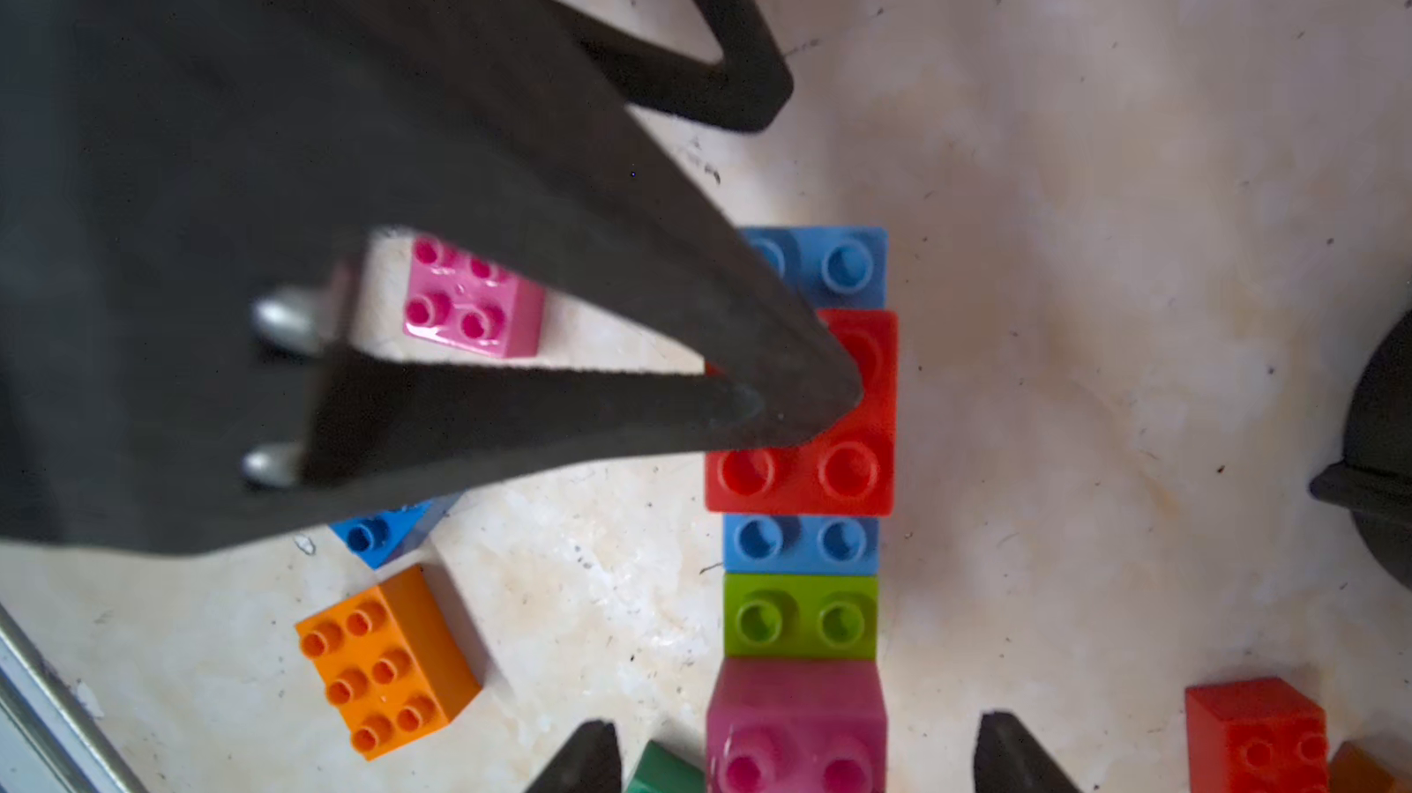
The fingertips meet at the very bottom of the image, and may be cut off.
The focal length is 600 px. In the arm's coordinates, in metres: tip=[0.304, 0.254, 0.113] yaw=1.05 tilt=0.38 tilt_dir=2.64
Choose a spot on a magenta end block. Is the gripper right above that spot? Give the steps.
Magenta end block: at (798, 784)
Going straight down, the gripper lands at: (790, 761)
Gap right in the image ~ 0.001 m
Gap up in the image ~ -0.004 m
Image right, in the arm's axes = (cos(yaw), sin(yaw)) = (cos(1.05), sin(1.05)) = (0.498, 0.867)
Image up, in the arm's axes = (-sin(yaw), cos(yaw)) = (-0.867, 0.498)
Move = gap right * image right + gap up * image up = 0.001 * (0.498, 0.867) + (-0.004) * (-0.867, 0.498) = (0.004, -0.001) m
Target = tip + move = (0.304, 0.254) + (0.004, -0.001) = (0.308, 0.253) m
Distance to move = sqrt(0.004**2 + (-0.001)**2) = 0.004 m
Lined up (within 0.02 m)? 0.004 < 0.02, so yes
